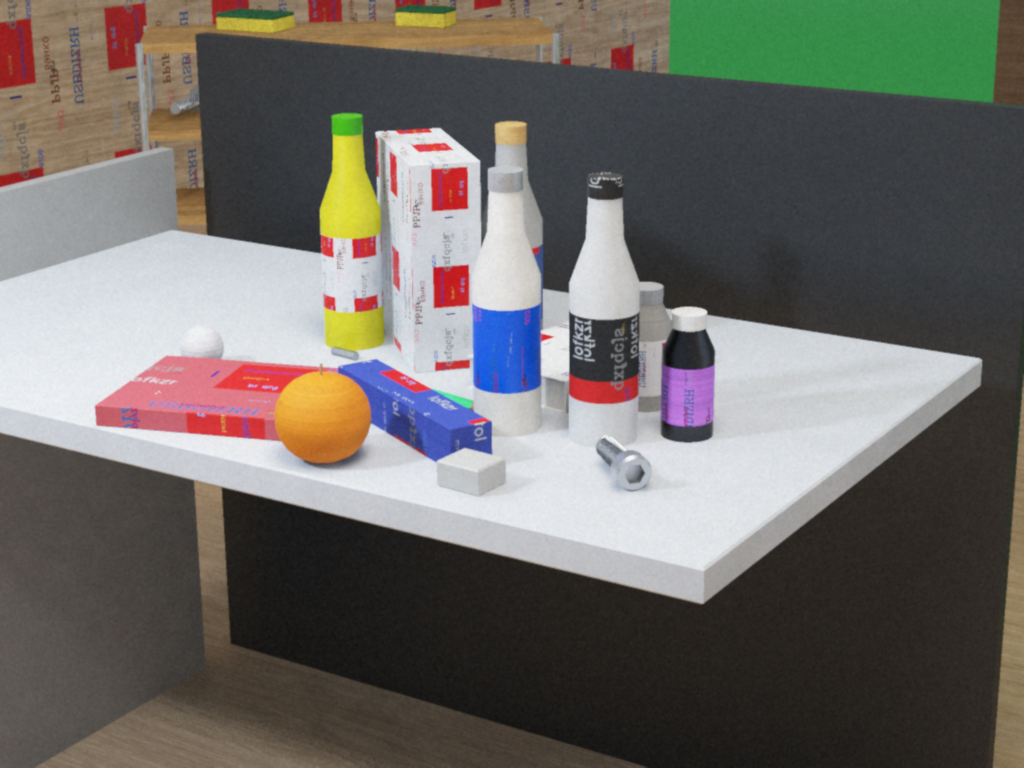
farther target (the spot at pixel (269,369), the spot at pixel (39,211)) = spot at pixel (39,211)
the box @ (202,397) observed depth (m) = 1.74
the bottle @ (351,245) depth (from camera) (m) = 1.91
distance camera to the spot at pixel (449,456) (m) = 1.58
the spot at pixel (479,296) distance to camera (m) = 1.67
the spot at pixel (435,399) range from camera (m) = 1.68
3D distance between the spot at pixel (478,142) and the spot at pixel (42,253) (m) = 0.52
